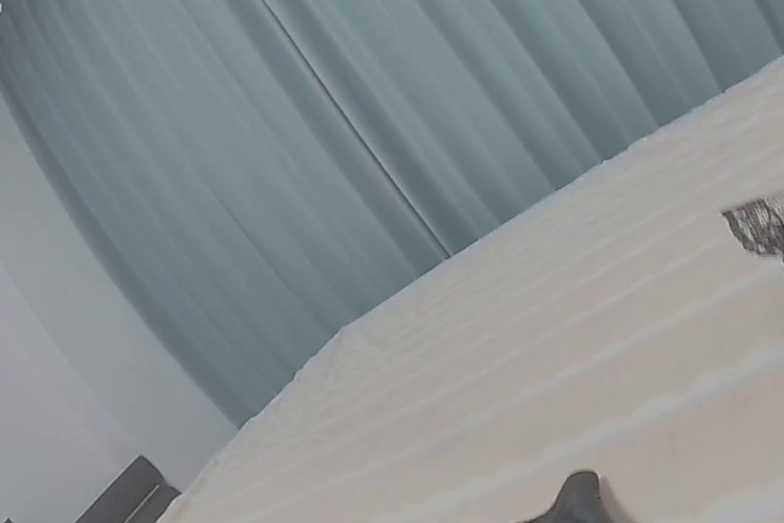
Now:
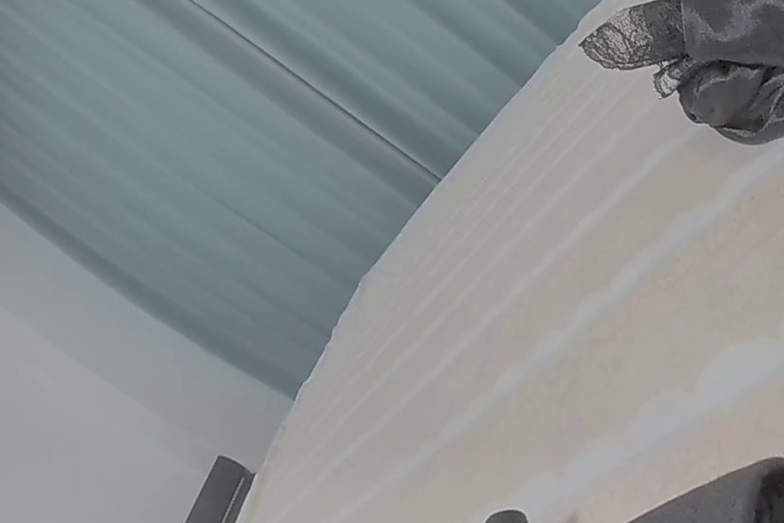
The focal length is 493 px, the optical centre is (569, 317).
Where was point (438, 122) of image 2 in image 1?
[462, 199]
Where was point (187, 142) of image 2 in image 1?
[212, 137]
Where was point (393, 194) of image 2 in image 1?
[397, 255]
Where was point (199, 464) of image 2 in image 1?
[116, 457]
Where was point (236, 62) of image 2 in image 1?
[285, 76]
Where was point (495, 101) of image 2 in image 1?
[525, 196]
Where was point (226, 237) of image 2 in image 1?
[219, 243]
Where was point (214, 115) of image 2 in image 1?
[247, 120]
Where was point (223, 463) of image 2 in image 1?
[141, 464]
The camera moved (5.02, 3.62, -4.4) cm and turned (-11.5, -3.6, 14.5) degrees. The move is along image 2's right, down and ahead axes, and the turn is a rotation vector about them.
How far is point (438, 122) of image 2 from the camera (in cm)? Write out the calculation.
Same point in image 1: (462, 199)
Lens distortion: too large to triangulate
Depth by eye ~ 143.8 cm
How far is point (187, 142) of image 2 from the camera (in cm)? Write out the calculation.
Same point in image 1: (212, 137)
Lens distortion: too large to triangulate
Depth by eye ~ 143.8 cm
